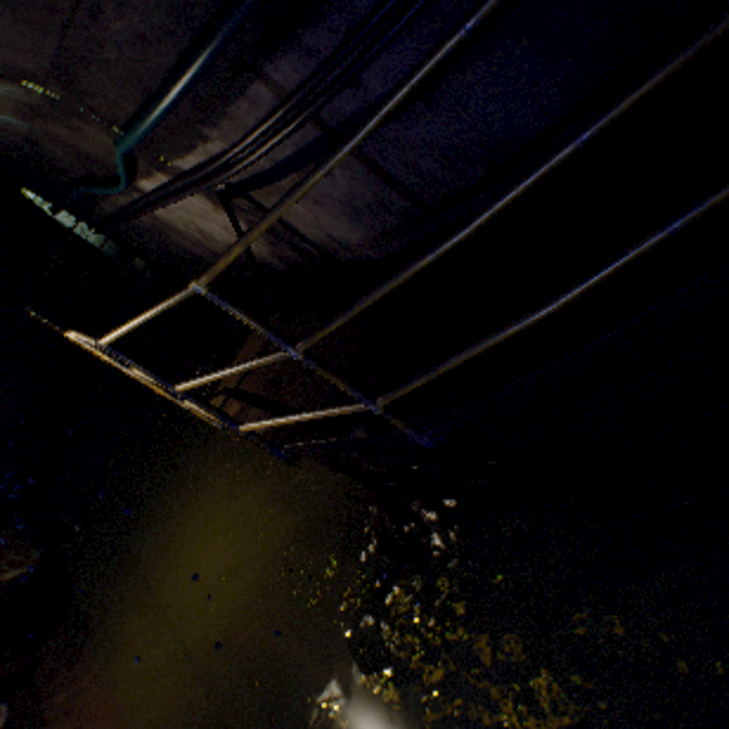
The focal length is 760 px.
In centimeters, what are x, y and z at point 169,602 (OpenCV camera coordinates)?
(-184, 220, 681)

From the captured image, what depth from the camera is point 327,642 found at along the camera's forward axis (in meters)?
4.80

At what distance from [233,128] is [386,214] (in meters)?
1.01

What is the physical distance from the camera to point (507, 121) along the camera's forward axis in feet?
12.4

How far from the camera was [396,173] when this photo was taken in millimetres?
4165

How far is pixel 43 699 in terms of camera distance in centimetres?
656

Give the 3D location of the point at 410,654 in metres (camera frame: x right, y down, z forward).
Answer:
(0.21, 1.53, 4.08)

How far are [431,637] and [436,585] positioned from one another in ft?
0.93

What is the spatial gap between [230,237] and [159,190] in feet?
2.61

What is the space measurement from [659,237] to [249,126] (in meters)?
2.38

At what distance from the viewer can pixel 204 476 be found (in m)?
7.78

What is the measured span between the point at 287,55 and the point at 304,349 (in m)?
1.51

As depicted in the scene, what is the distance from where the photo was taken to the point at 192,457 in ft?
27.4

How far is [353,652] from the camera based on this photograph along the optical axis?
173 inches

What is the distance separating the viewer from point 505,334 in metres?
2.96

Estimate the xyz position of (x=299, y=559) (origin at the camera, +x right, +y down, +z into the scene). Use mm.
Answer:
(-515, 1439, 5567)

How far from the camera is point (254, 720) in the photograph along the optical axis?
492 centimetres
